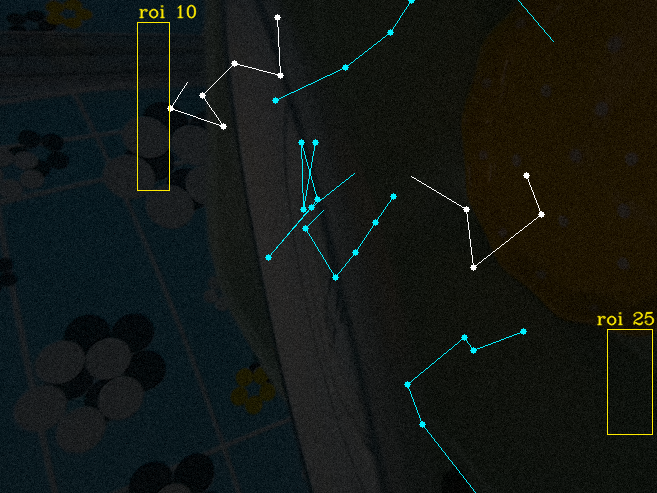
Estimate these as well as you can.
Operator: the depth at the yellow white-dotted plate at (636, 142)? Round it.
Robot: ~9 inches
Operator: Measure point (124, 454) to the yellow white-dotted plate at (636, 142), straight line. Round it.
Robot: ~19 inches
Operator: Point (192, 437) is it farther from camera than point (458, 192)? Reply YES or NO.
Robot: YES
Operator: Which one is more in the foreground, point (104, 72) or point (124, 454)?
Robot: Point (124, 454)
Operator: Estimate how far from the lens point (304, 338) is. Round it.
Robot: ~7 inches
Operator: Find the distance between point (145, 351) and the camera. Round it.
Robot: ~19 inches
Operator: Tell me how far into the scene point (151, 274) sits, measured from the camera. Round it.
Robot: ~20 inches
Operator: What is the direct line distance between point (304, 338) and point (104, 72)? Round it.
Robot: ~19 inches
